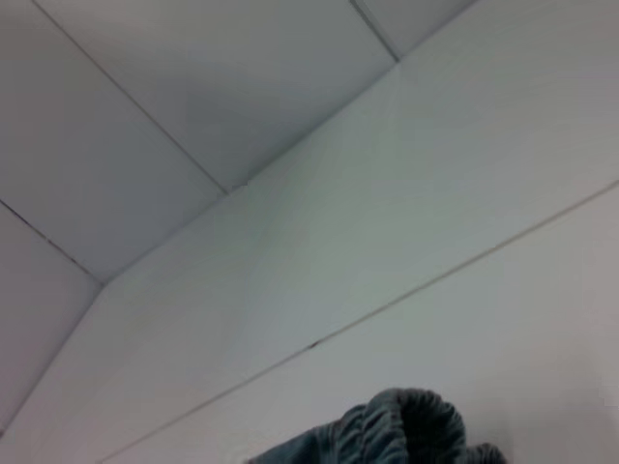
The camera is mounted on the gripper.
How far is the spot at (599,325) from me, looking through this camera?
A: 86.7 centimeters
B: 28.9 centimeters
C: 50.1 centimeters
B

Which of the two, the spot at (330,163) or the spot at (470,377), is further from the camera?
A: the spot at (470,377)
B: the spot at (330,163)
B

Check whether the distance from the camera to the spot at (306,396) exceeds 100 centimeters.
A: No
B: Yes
A

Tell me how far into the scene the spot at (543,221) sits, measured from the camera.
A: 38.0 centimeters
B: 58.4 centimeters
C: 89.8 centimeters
A

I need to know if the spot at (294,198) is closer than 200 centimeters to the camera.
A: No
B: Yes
B

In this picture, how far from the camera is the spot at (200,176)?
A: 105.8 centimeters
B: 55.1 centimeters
A

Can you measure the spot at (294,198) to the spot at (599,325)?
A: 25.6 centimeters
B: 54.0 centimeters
B

